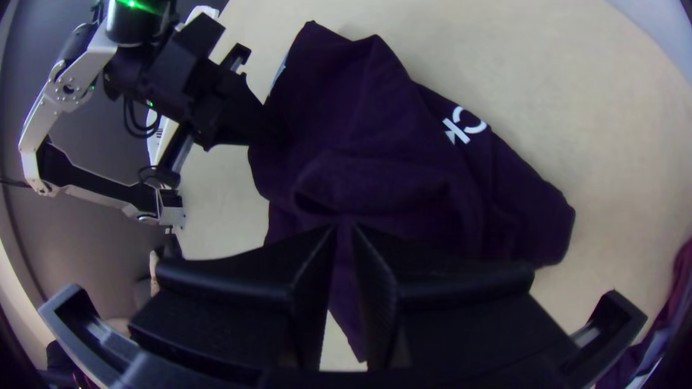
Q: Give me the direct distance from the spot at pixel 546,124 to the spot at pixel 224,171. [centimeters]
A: 43.2 centimetres
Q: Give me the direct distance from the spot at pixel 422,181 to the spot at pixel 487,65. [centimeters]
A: 12.5 centimetres
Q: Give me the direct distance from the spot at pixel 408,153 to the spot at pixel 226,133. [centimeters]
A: 16.4 centimetres
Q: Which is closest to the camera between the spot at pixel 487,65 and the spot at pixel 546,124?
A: the spot at pixel 546,124
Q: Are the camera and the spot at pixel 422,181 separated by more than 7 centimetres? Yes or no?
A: yes
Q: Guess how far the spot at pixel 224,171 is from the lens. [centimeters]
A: 37.7 centimetres
